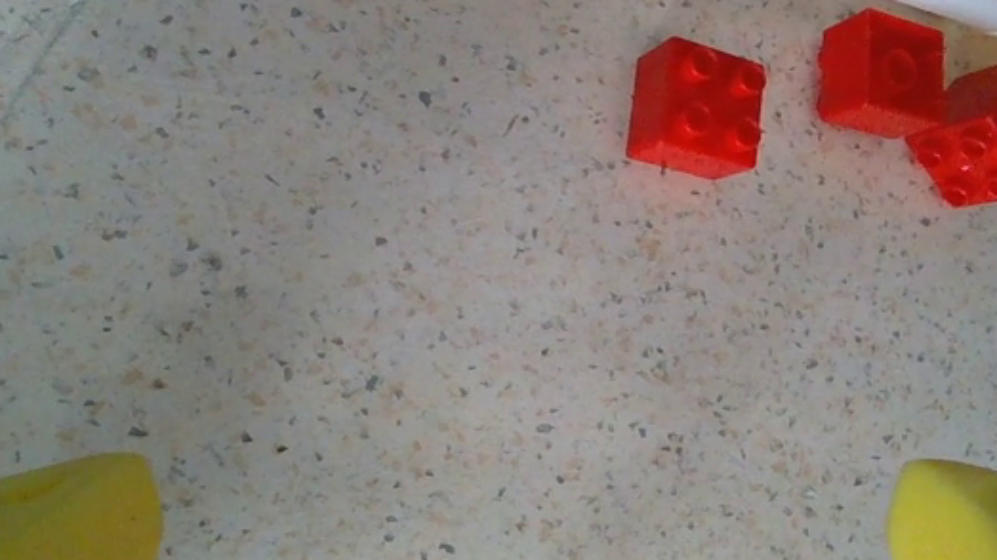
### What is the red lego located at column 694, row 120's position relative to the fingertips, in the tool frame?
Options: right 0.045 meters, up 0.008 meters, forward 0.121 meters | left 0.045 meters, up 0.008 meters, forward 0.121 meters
right 0.045 meters, up 0.008 meters, forward 0.121 meters

